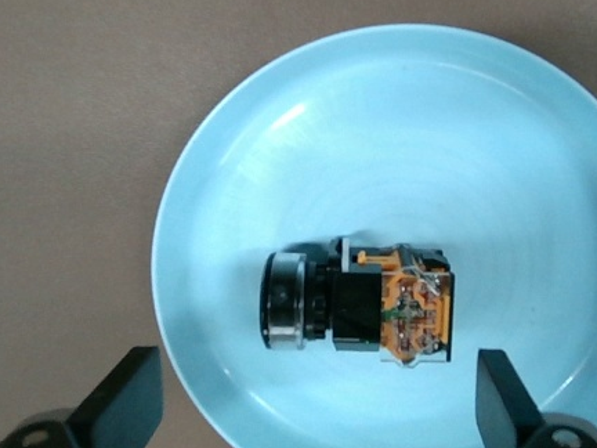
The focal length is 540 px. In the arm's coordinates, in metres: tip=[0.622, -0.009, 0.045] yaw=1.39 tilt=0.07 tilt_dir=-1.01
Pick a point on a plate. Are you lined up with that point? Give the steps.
Plate: pixel (459, 144)
Spot straight below the gripper: (326, 346)
Offset right in the picture: about 0.049 m
Offset up in the picture: about 0.068 m
Picture right, in the arm's axes = (cos(yaw), sin(yaw)) = (cos(1.39), sin(1.39)) = (0.180, 0.984)
Picture up, in the arm's axes = (-sin(yaw), cos(yaw)) = (-0.984, 0.180)
Move = offset right * picture right + offset up * picture up = 0.049 * (0.180, 0.984) + 0.068 * (-0.984, 0.180) = (-0.058, 0.060) m
New position = tip + move = (0.622, -0.009) + (-0.058, 0.060) = (0.564, 0.051) m
Length of the move = sqrt((-0.058)^2 + 0.060^2) = 0.083 m
Lined up (within 0.02 m)? 0.083 >= 0.02, so no
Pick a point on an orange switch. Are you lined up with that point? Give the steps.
Orange switch: pixel (362, 304)
Spot straight below the gripper: (326, 346)
Offset right in the picture: about 0.013 m
Offset up in the picture: about 0.017 m
Picture right, in the arm's axes = (cos(yaw), sin(yaw)) = (cos(1.39), sin(1.39)) = (0.180, 0.984)
Picture up, in the arm's axes = (-sin(yaw), cos(yaw)) = (-0.984, 0.180)
Move = offset right * picture right + offset up * picture up = 0.013 * (0.180, 0.984) + 0.017 * (-0.984, 0.180) = (-0.014, 0.016) m
New position = tip + move = (0.622, -0.009) + (-0.014, 0.016) = (0.608, 0.007) m
Length of the move = sqrt((-0.014)^2 + 0.016^2) = 0.021 m
Lined up (within 0.02 m)? 0.021 >= 0.02, so no
